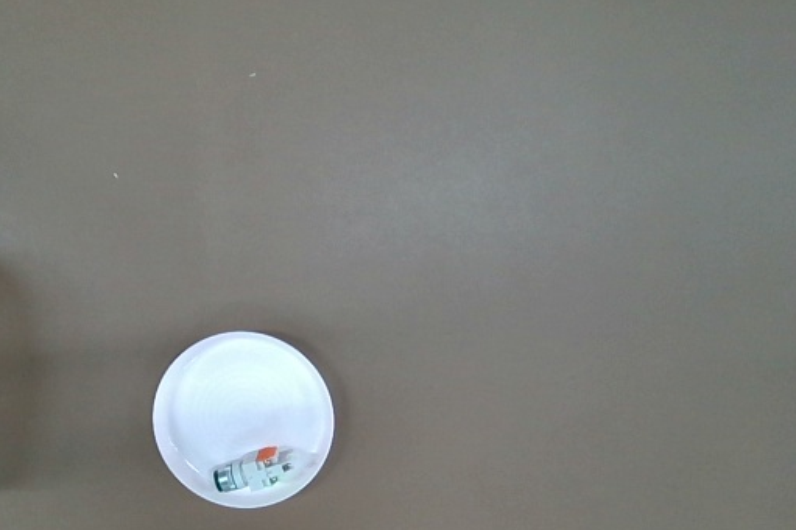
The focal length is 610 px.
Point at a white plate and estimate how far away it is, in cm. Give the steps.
Location: (243, 393)
Edges: (153, 420), (332, 420)
Apparent size = 332 - 153 = 179 px
Actual size: about 18.3 cm
Depth = focal length * actual size / apparent size = 610 * 18.3 / 179 = 62.4 cm
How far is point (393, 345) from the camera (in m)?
0.614
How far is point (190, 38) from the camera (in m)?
0.580
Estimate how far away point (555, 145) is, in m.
0.581
